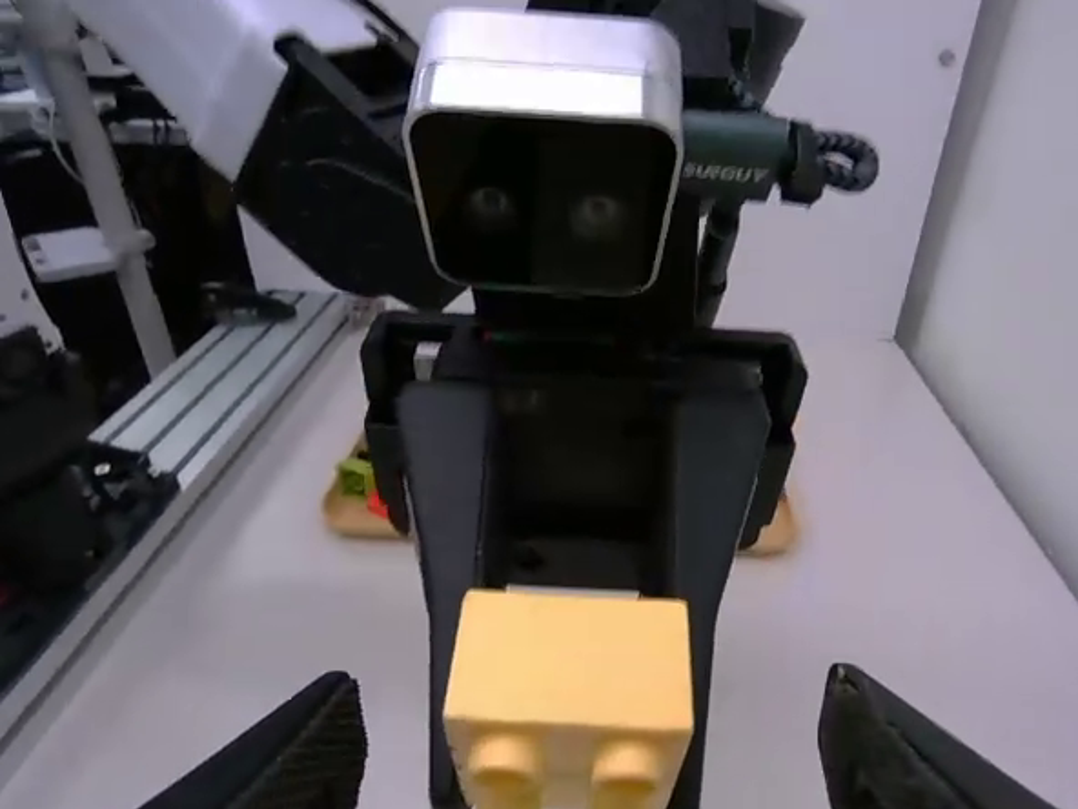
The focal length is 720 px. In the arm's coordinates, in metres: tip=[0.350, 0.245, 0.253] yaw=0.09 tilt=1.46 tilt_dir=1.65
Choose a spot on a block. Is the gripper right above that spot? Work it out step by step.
Block: pixel (569, 693)
Where the gripper would land: (590, 707)
Gap right in the image ≈ -0.003 m
Gap up in the image ≈ -0.001 m
Image right, in the arm's axes = (cos(yaw), sin(yaw)) = (cos(0.09), sin(0.09)) = (0.996, 0.090)
Image up, in the arm's axes = (-sin(yaw), cos(yaw)) = (-0.090, 0.996)
Move = gap right * image right + gap up * image up = -0.003 * (0.996, 0.090) + (-0.001) * (-0.090, 0.996) = (-0.003, -0.001) m
New position = tip + move = (0.350, 0.245) + (-0.003, -0.001) = (0.347, 0.244) m
Distance to move = sqrt((-0.003)^2 + (-0.001)^2) = 0.003 m
Lined up (within 0.02 m)? 0.003 < 0.02, so yes
